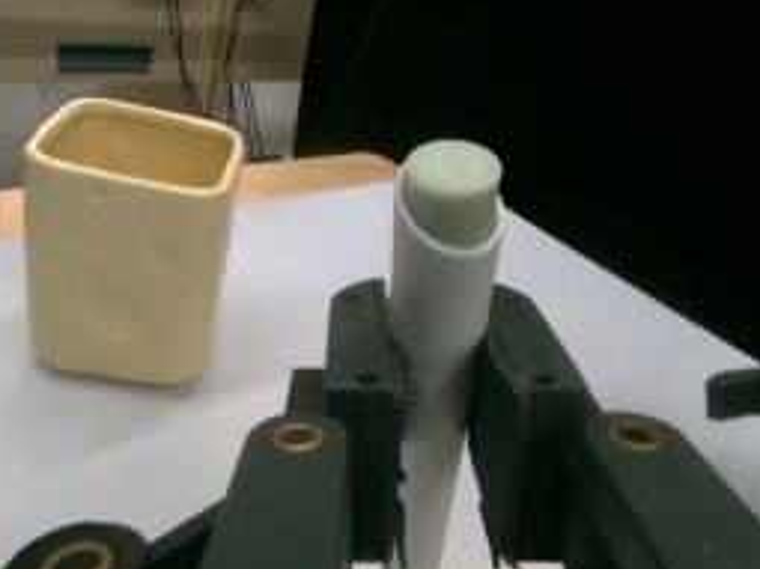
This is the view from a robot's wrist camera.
the cream square cup at column 129, row 239 major axis length (m) = 0.129
the cream square cup at column 129, row 239 distance from viewpoint (m) = 0.258
estimated width of the cream square cup at column 129, row 239 (m) = 0.080
the white tube at column 442, row 311 depth estimate (m) = 0.086
